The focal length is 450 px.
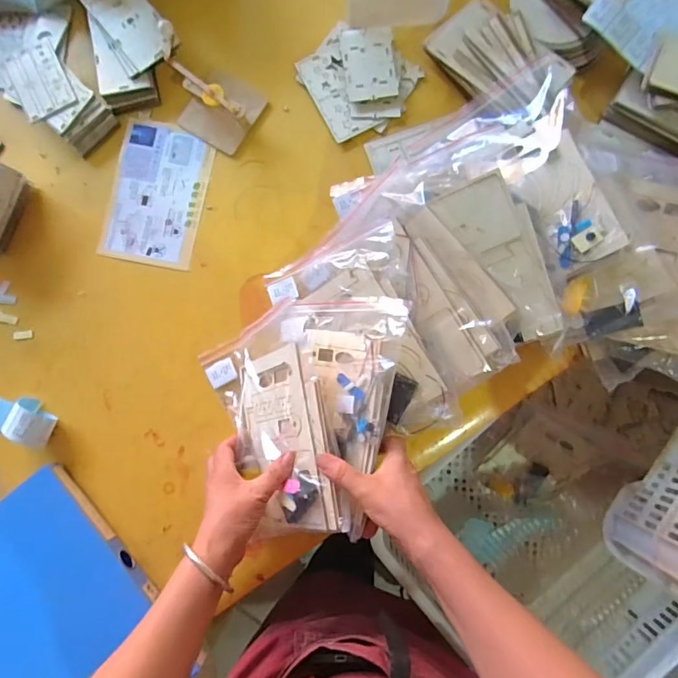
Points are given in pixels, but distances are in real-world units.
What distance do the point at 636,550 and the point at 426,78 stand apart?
69.9cm

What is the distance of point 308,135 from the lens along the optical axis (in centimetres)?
64.0

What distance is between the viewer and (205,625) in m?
0.412

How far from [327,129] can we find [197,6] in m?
0.297

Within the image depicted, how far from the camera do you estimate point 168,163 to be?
65.0cm

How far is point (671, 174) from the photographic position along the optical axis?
0.598 meters

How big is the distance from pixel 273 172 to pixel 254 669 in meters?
0.631

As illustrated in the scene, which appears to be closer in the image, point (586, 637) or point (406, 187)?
point (406, 187)

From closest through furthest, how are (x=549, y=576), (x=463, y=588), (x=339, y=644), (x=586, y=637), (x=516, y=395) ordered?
(x=463, y=588)
(x=339, y=644)
(x=516, y=395)
(x=586, y=637)
(x=549, y=576)

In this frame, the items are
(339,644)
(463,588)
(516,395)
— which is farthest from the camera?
(516,395)

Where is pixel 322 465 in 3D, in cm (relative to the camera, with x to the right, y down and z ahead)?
(-1.7, 13.3, 47.3)

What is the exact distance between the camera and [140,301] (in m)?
0.638

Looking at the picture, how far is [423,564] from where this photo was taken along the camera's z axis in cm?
40.4

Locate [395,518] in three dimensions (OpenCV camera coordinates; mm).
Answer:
(54, 170, 427)

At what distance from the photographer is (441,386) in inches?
20.59

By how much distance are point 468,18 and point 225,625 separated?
143.5 centimetres

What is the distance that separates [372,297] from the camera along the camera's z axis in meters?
0.535

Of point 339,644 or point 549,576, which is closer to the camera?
point 339,644

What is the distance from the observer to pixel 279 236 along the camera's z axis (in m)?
0.641

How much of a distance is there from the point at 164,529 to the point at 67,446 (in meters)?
0.181

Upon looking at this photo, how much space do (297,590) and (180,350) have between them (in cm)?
46.8

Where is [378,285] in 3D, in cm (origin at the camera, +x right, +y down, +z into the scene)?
(4.8, -6.4, 54.1)
